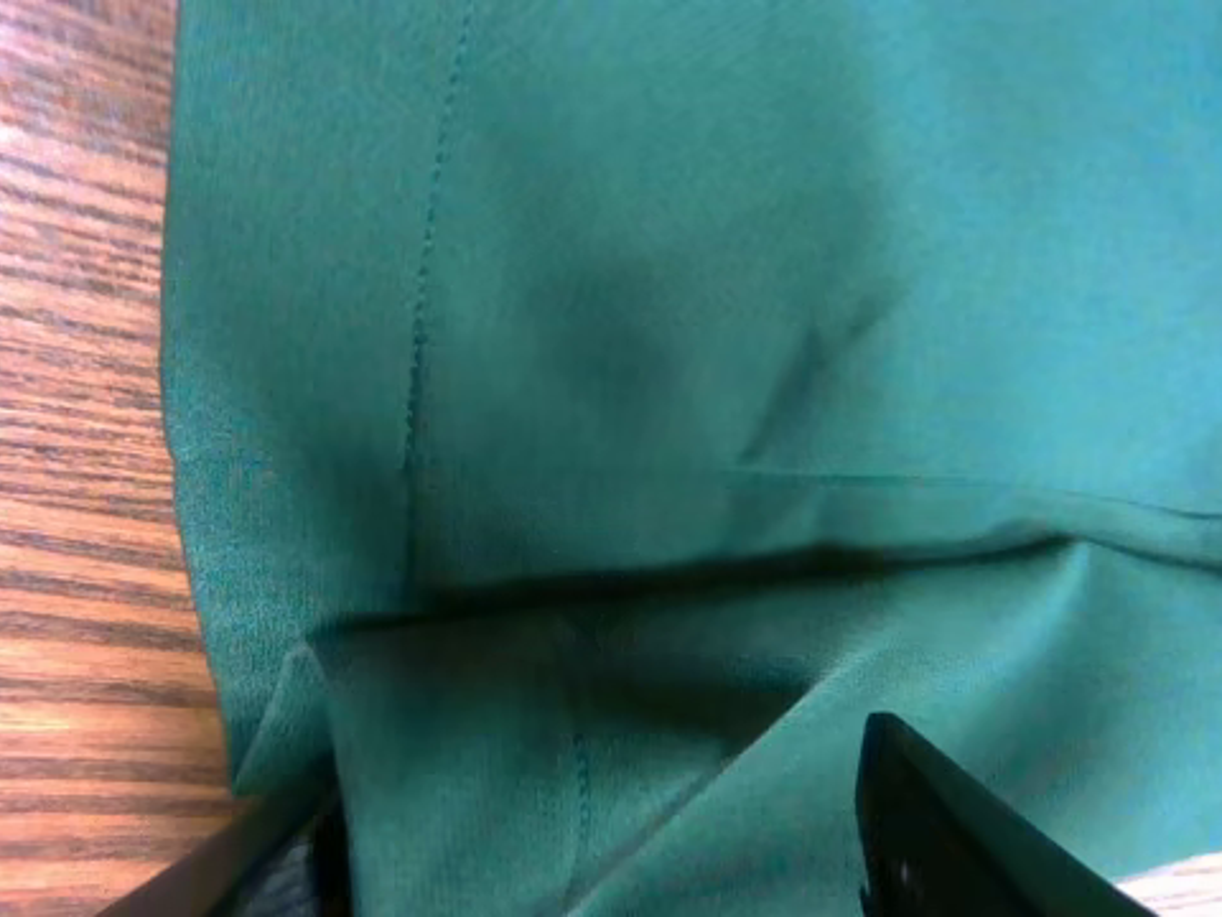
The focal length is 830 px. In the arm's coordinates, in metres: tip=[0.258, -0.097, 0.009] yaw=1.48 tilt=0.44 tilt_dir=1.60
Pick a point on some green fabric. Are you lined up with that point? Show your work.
Green fabric: pixel (681, 291)
Spot straight below the gripper: (617, 730)
Offset right in the picture ≈ 0.015 m
Offset up in the picture ≈ 0.049 m
Picture right, in the arm's axes = (cos(yaw), sin(yaw)) = (cos(1.48), sin(1.48)) = (0.091, 0.996)
Picture up, in the arm's axes = (-sin(yaw), cos(yaw)) = (-0.996, 0.091)
Move = offset right × picture right + offset up × picture up = 0.015 × (0.091, 0.996) + 0.049 × (-0.996, 0.091) = (-0.047, 0.019) m
Target = tip + move = (0.258, -0.097) + (-0.047, 0.019) = (0.211, -0.078) m
Distance to move = √((-0.047)² + 0.019²) = 0.051 m
Lined up (within 0.02 m)? 0.051 ≥ 0.02, so no
